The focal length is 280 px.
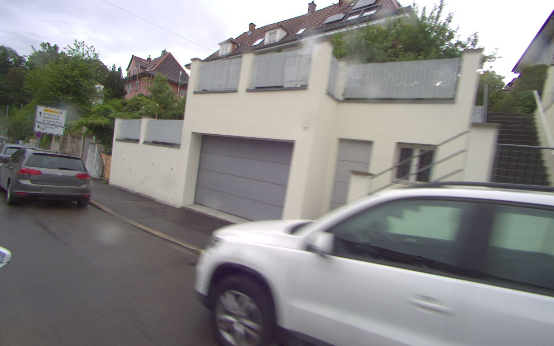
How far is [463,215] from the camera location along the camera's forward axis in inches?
72.7

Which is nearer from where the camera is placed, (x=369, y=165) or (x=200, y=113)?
(x=369, y=165)

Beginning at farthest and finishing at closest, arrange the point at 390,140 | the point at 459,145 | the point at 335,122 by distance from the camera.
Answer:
1. the point at 335,122
2. the point at 390,140
3. the point at 459,145

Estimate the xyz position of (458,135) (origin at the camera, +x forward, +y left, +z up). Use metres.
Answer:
(6.07, -3.85, 0.93)

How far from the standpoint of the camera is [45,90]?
28.4 metres

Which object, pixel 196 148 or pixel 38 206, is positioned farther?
pixel 196 148

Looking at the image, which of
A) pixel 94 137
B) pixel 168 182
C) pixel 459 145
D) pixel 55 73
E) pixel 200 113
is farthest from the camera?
pixel 55 73

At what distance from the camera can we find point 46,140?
32.4m

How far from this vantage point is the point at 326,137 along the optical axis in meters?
7.11

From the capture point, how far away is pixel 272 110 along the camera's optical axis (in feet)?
24.1

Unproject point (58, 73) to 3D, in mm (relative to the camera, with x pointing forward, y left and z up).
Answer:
(29939, 23110, 10810)

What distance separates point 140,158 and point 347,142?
8119 mm

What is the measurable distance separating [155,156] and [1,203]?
14.6ft

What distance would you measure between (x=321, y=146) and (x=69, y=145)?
23645 mm

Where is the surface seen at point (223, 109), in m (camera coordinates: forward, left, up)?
(8.36, 1.60, 2.02)

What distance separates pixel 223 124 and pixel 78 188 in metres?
4.23

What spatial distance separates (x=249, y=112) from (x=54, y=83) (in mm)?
33160

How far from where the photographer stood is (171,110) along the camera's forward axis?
16.7 metres

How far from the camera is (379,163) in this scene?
6.92 meters

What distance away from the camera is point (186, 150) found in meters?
9.31

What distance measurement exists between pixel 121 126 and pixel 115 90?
29.6 metres

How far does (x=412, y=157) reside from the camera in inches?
264

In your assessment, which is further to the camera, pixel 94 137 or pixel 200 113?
pixel 94 137
